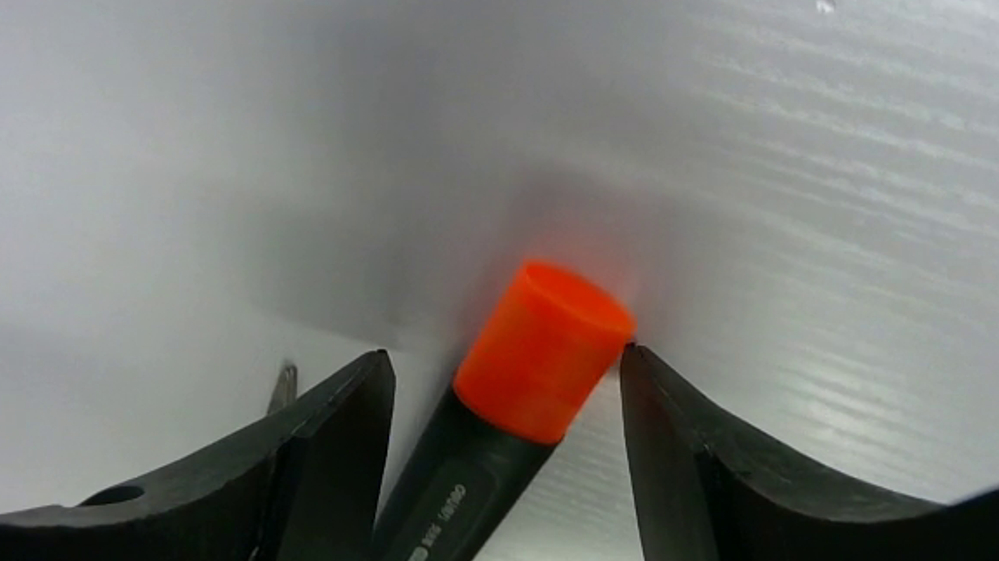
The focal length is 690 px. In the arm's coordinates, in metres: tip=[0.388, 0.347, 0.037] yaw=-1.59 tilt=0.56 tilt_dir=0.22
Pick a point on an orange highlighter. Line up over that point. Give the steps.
Orange highlighter: at (555, 334)
Spot straight below the gripper: (505, 363)
Error right in the image ≈ 0.012 m
Error up in the image ≈ 0.012 m
Image right, in the arm's axes = (cos(yaw), sin(yaw)) = (cos(-1.59), sin(-1.59)) = (-0.019, -1.000)
Image up, in the arm's axes = (-sin(yaw), cos(yaw)) = (1.000, -0.019)
Move = error right · image right + error up · image up = 0.012 · (-0.019, -1.000) + 0.012 · (1.000, -0.019) = (0.012, -0.012) m
New position = tip + move = (0.388, 0.347) + (0.012, -0.012) = (0.400, 0.335) m
Distance to move = √(0.012² + (-0.012)²) = 0.017 m
Lined up before moving (within 0.02 m)? 0.017 < 0.02, so yes
